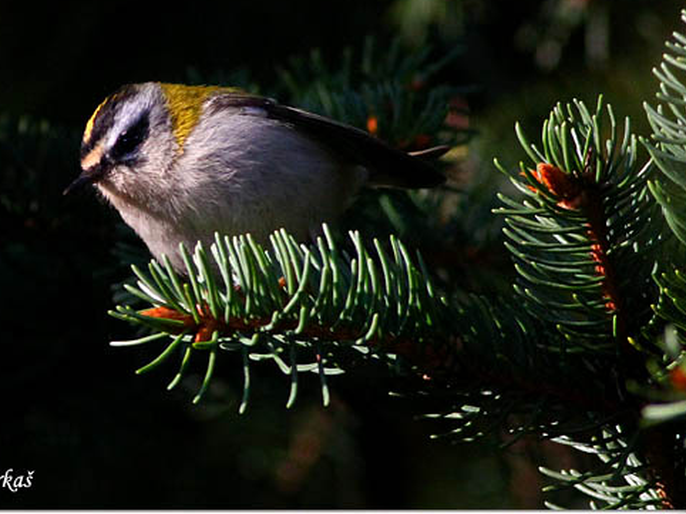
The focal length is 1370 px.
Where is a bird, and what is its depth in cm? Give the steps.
Location: (232, 165)
Edges: (81, 157), (443, 174)
Apparent size = sqrt((443 - 81)^2 + (174 - 157)^2) = 362 px
True size: about 7.3 cm
Distance = focal length * true size / apparent size = 1370 * 7.3 / 362 = 27.6 cm
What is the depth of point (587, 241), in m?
0.203
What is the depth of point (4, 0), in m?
0.362
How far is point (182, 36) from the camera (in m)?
0.359
